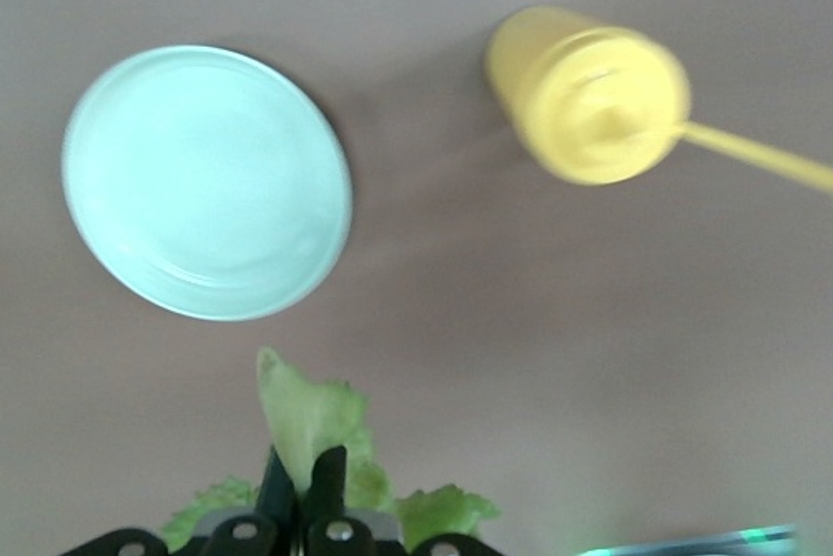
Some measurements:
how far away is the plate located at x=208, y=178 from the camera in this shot About 0.460 m from the camera.
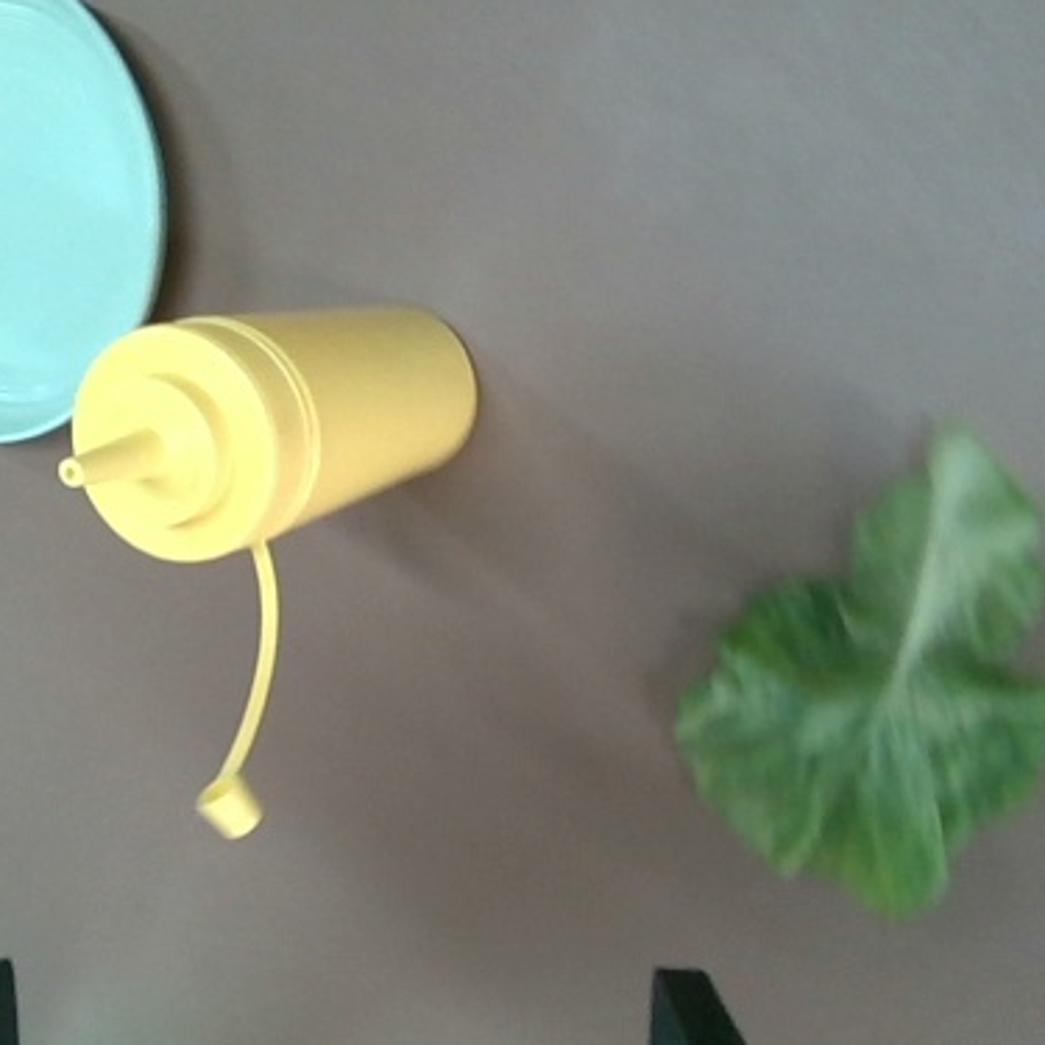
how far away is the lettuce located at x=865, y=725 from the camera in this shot About 0.371 m from the camera.
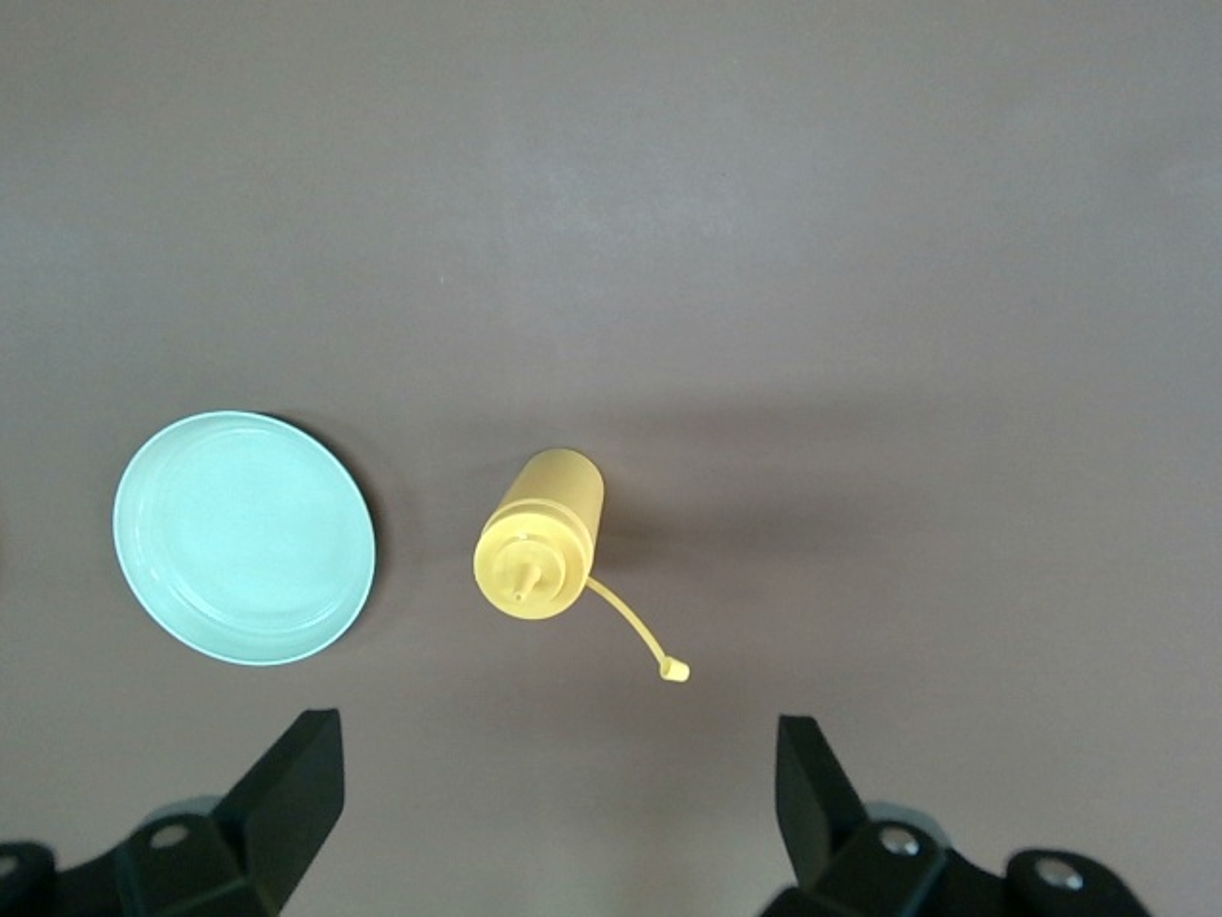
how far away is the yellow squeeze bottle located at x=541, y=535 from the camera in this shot About 0.390 m from the camera.
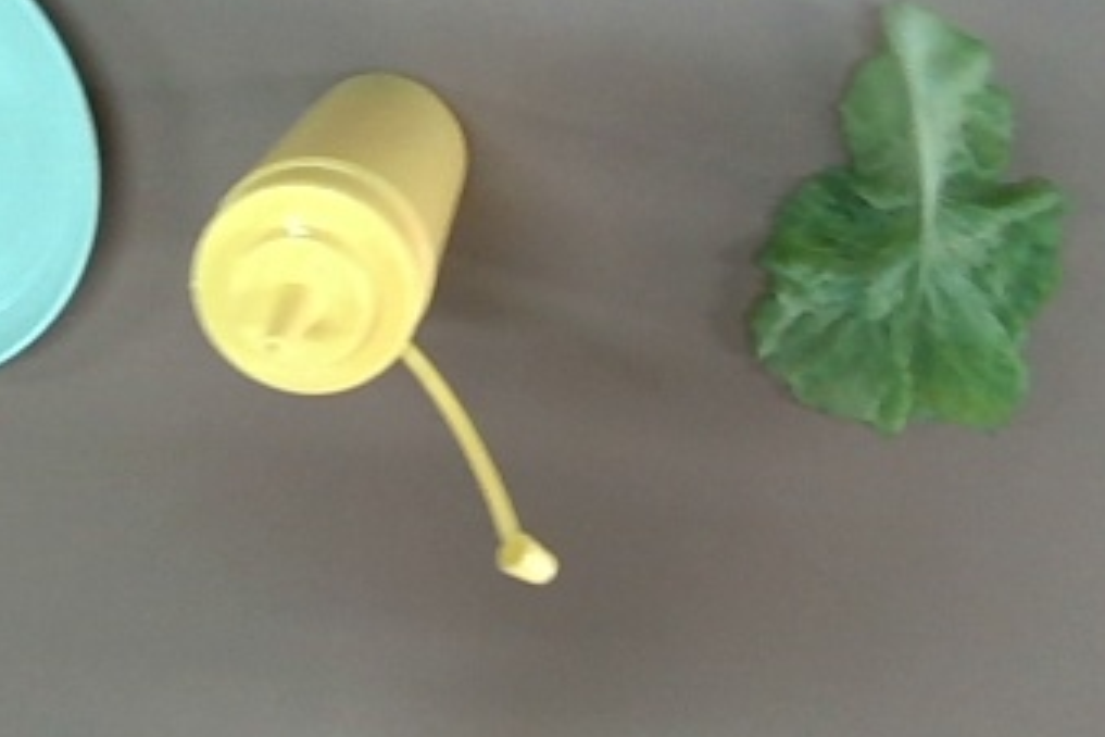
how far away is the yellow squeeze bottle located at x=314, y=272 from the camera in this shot About 0.333 m from the camera.
